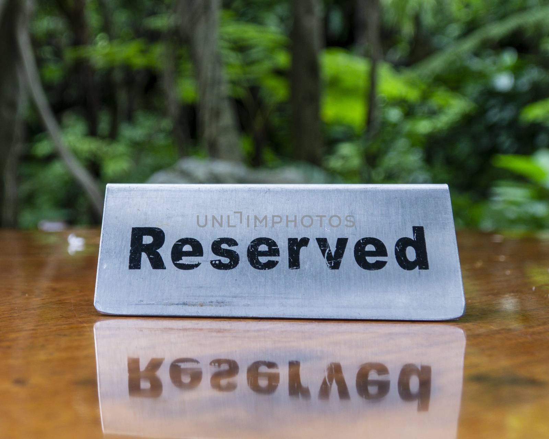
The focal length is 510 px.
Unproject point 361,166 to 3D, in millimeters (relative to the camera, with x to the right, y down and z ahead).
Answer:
(435, -266, 2576)

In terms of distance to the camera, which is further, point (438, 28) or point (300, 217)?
point (438, 28)

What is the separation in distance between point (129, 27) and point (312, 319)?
4616 mm

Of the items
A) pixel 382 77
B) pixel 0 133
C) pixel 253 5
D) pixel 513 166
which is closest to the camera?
pixel 0 133

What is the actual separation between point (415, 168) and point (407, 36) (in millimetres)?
1349

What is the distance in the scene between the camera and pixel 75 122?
4.60 metres

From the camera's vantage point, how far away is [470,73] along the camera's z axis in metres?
3.74

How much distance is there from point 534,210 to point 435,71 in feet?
5.33

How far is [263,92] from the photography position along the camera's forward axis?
327cm

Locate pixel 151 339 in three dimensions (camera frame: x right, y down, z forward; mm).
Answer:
(-48, 47, 200)

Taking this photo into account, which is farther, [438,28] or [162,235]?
[438,28]

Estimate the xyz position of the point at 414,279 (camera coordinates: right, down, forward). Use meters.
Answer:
(0.06, 0.03, 0.24)

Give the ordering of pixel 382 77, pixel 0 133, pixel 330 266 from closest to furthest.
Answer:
pixel 330 266 → pixel 0 133 → pixel 382 77

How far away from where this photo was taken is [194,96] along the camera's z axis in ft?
10.3

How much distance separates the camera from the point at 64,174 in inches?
151

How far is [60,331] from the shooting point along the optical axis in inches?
8.4

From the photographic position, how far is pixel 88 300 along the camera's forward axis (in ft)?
0.93

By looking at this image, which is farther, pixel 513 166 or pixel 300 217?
pixel 513 166

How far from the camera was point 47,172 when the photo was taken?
3.85m

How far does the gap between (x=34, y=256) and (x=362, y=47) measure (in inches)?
137

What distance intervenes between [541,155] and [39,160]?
408 cm

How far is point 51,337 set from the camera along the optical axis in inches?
7.9

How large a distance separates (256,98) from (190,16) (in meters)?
1.95
